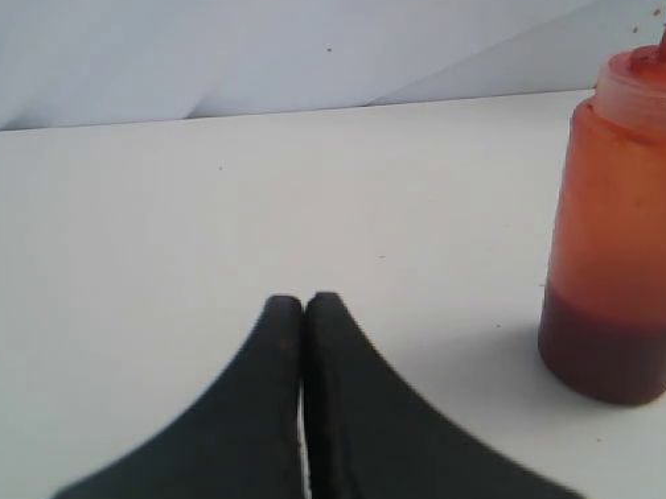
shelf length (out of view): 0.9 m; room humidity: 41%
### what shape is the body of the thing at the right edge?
it's roughly cylindrical, with a rounded bottom edge.

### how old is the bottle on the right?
i can't tell its age from a photo.

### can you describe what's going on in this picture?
a translucent red squeeze-type bottle with some dark contents at the bottom stands on a plain white surface, partly cut off by the right edge. the dark tips of a gripper poke in from the bottom middle, and most of the surface is empty.

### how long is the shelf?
0.9 m

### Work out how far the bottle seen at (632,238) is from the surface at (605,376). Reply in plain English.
approx 3.2in

